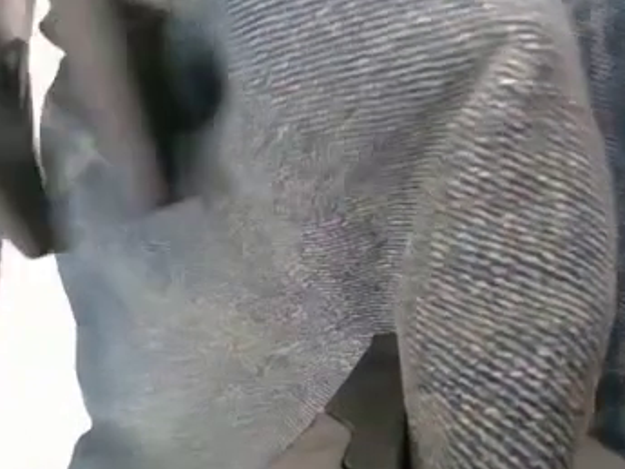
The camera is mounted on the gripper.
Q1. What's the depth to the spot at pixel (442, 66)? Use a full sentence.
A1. The camera's distance to the spot at pixel (442, 66) comes out to 3.2 inches.

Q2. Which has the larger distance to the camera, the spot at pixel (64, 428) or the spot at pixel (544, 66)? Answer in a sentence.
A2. Of the spot at pixel (64, 428) and the spot at pixel (544, 66), the one sitting further away is the spot at pixel (64, 428).

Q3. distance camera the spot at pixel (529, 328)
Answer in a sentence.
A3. The image puts the spot at pixel (529, 328) at a depth of 2.7 inches.

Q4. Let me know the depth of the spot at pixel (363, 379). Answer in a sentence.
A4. In camera coordinates, the spot at pixel (363, 379) has a depth of 3.3 inches.

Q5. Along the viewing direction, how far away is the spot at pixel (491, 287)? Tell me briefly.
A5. The spot at pixel (491, 287) sits 2.8 inches from the camera.

